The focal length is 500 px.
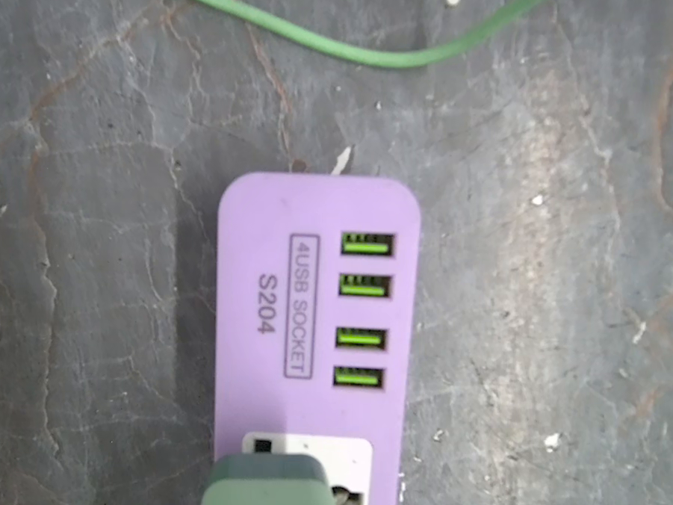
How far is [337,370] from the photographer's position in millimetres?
128

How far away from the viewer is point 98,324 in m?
0.15

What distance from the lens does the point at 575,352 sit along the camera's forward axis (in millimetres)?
161

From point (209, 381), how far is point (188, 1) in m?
0.10

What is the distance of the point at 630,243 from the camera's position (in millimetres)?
160

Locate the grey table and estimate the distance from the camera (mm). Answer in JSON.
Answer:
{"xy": [646, 243], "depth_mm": 160}

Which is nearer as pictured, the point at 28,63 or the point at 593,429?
the point at 28,63

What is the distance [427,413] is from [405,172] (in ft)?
0.23

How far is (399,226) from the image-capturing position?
0.403 ft

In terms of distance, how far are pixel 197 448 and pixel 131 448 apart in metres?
0.02

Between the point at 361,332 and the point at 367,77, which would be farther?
the point at 367,77

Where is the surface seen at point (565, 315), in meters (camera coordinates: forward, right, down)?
(0.160, 0.068, 0.019)

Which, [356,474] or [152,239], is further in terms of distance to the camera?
[152,239]

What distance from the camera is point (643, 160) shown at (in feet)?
0.52

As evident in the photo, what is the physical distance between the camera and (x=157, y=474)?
0.502 feet

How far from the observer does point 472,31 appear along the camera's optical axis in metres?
0.15

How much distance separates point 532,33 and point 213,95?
0.09m

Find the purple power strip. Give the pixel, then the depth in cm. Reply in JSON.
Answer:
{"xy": [315, 305], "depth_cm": 12.2}

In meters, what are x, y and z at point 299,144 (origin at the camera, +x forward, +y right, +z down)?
(0.149, -0.012, -0.029)
